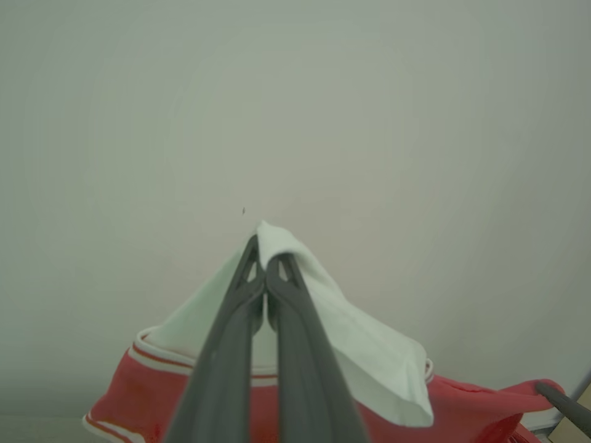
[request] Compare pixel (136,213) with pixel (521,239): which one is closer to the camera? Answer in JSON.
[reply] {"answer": "pixel (136,213)"}
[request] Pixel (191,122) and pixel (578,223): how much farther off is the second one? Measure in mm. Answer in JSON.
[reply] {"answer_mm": 402}
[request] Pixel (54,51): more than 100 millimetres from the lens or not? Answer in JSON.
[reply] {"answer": true}
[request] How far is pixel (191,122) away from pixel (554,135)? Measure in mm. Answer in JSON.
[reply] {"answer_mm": 705}
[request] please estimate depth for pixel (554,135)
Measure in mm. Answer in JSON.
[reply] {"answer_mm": 641}
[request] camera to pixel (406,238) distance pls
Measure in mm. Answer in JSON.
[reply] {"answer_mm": 580}
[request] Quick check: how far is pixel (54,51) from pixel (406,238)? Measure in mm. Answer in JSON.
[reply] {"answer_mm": 588}
